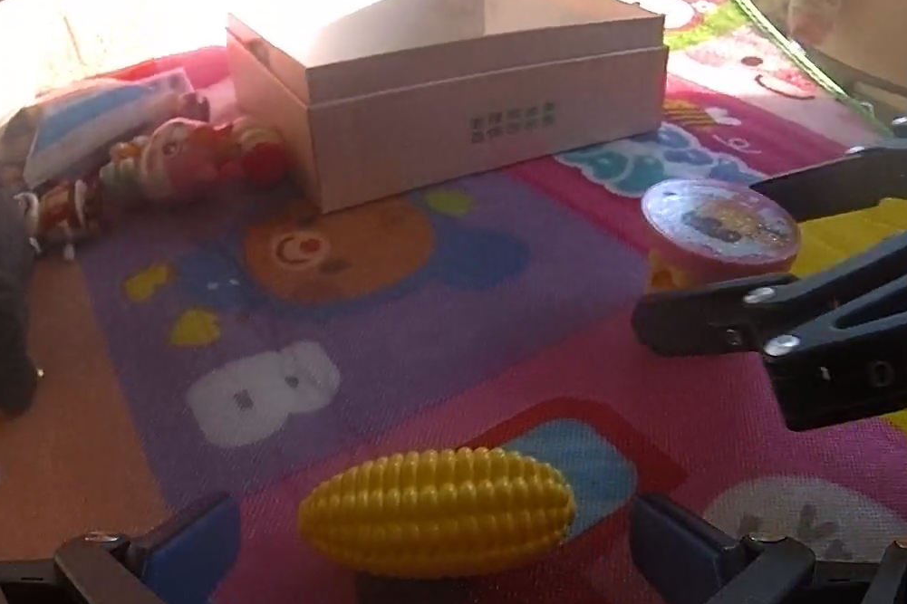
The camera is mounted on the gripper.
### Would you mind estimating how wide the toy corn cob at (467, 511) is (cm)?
roughly 2.7 cm

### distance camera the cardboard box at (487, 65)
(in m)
roughly 0.285 m

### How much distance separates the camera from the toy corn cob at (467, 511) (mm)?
roughly 136 mm

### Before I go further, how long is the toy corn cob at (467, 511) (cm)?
roughly 6.1 cm

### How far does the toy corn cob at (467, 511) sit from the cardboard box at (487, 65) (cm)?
roughly 21.6 cm

